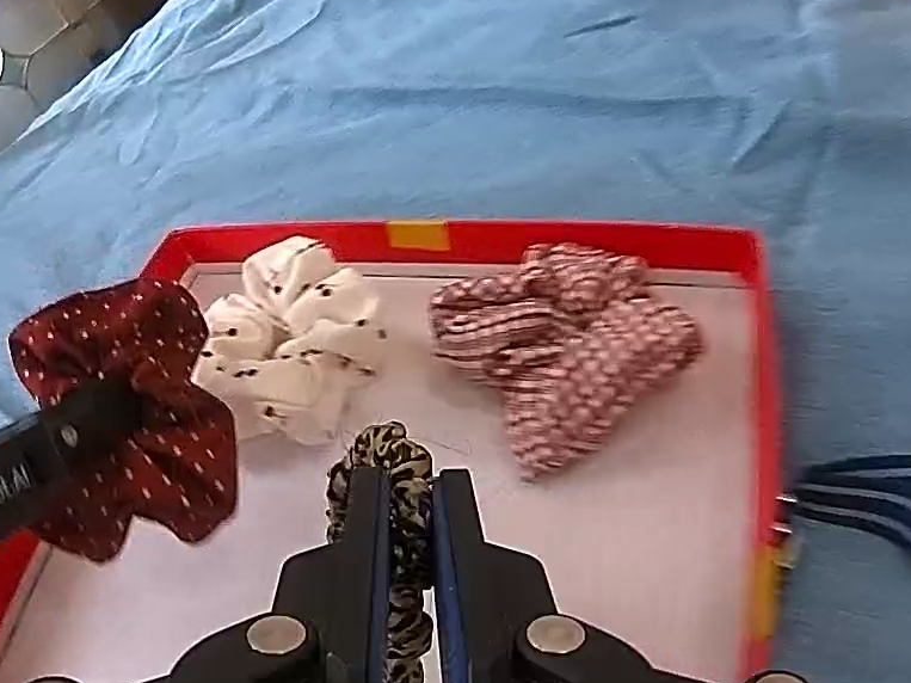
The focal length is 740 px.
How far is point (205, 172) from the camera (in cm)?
43.6
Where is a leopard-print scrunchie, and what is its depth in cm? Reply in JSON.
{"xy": [394, 459], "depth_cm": 12.7}
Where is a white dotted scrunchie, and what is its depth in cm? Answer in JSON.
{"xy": [290, 352], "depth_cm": 26.0}
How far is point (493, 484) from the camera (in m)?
0.233
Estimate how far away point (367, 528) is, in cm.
10.2
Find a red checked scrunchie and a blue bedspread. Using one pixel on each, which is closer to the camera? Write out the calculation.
Red checked scrunchie: pixel (565, 352), depth: about 22.5 cm
Blue bedspread: pixel (650, 97), depth: about 35.9 cm
Depths: 22.5 < 35.9
Closer to the camera: red checked scrunchie
